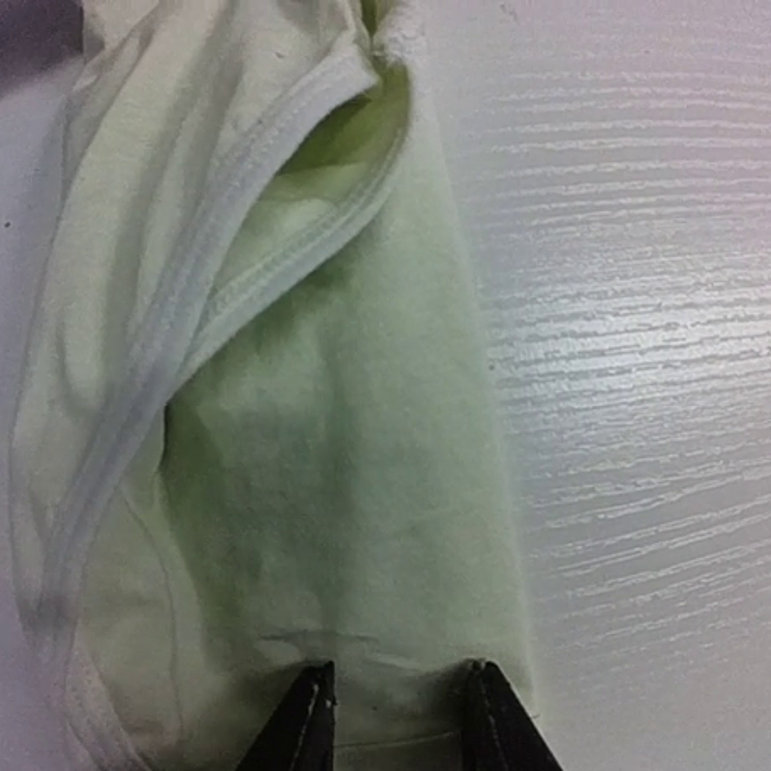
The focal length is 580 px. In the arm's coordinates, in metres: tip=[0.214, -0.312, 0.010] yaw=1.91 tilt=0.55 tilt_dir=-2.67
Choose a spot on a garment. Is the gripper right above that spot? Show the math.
Garment: pixel (256, 465)
Going straight down, the gripper lands at: (402, 672)
Error right in the picture ≈ -0.028 m
Error up in the picture ≈ 0.041 m
Picture right, in the arm's axes = (cos(yaw), sin(yaw)) = (cos(1.91), sin(1.91)) = (-0.333, 0.943)
Picture up, in the arm's axes = (-sin(yaw), cos(yaw)) = (-0.943, -0.333)
Move = error right * picture right + error up * picture up = -0.028 * (-0.333, 0.943) + 0.041 * (-0.943, -0.333) = (-0.029, -0.040) m
Target = tip + move = (0.214, -0.312) + (-0.029, -0.040) = (0.185, -0.352) m
Distance to move = sqrt((-0.029)^2 + (-0.040)^2) = 0.049 m
Lined up (within 0.02 m)? 0.049 >= 0.02, so no
